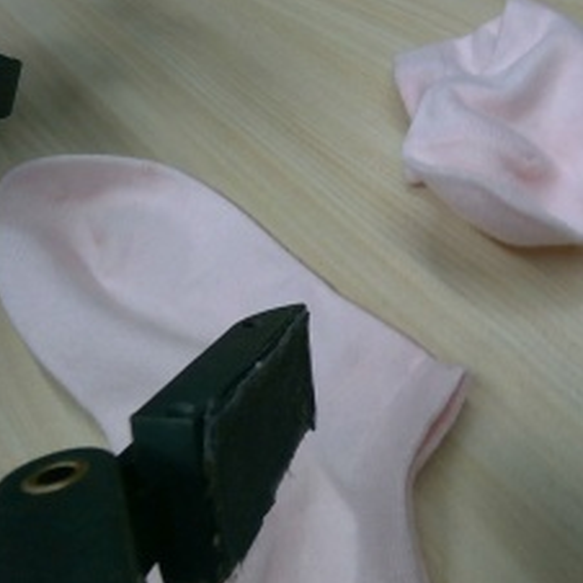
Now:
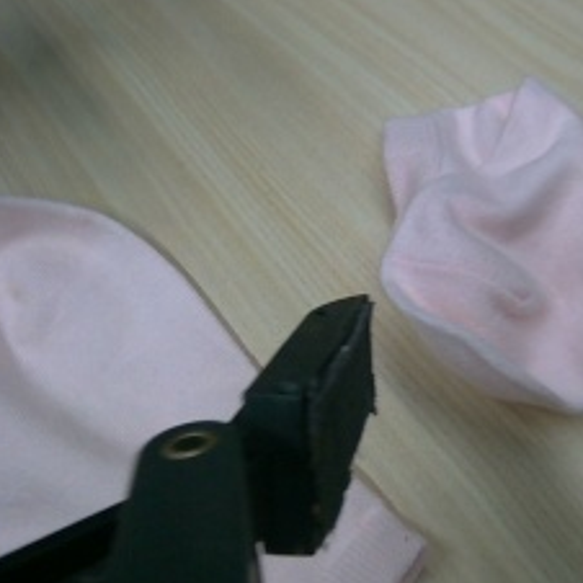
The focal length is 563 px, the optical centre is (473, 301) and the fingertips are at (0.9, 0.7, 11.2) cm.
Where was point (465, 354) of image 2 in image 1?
[480, 197]
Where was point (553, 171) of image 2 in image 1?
[544, 55]
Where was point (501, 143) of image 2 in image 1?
[496, 51]
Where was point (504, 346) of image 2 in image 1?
[515, 192]
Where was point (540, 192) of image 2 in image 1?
[534, 75]
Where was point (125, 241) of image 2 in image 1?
[182, 183]
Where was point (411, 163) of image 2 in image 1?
[419, 78]
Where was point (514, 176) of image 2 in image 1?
[510, 69]
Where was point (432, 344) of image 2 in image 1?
[450, 199]
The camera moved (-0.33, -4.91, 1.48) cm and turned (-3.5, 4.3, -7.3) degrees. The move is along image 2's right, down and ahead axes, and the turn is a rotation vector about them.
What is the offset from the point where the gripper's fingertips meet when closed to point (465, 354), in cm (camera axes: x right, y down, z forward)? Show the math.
In image 1: (480, 197)
Lens distortion: small
Without the rotation = (480, 197) rotated by (3.5, -4.3, 7.3) degrees = (453, 160)
Parallax in y = 160 - 354 = -194 px
Pixels from centre = 160 - 301 = -141 px
Depth = (focal length * move down - pixels from centre * move ahead) / parallax = (563 * (-4.91) - (-141) * 1.48) / (-194) = (-2764.33 - (-208.68)) / (-194) = -2555.65 / (-194) = 13.2 cm
Right of the camera = (x - centre x) * depth / focal length = (465 - 473) * 13.2 / 563 = -0.2 cm
Down from the camera = (y - centre y) * depth / focal length = (354 - 301) * 13.2 / 563 = 1.2 cm
Offset = (right, down, depth) - fingertips = (-0.2, 1.2, 13.2) - (0.9, 0.7, 11.2) = (-1.1, 0.5, 2.0) cm
Between the fingers? no
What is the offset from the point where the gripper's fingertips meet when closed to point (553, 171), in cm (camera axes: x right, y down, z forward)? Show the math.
In image 1: (544, 55)
Lens distortion: small
Without the rotation = (544, 55) rotated by (3.5, -4.3, 7.3) degrees = (536, 24)
Parallax in y = 24 - 171 = -147 px
Pixels from centre = 24 - 301 = -277 px
Depth = (focal length * move down - pixels from centre * move ahead) / parallax = (563 * (-4.91) - (-277) * 1.48) / (-147) = (-2764.33 - (-409.96)) / (-147) = -2354.37 / (-147) = 16.0 cm
Right of the camera = (x - centre x) * depth / focal length = (553 - 473) * 16.0 / 563 = 2.3 cm
Down from the camera = (y - centre y) * depth / focal length = (171 - 301) * 16.0 / 563 = -3.7 cm
Offset = (right, down, depth) - fingertips = (2.3, -3.7, 16.0) - (0.9, 0.7, 11.2) = (1.4, -4.4, 4.8) cm
Between the fingers? no
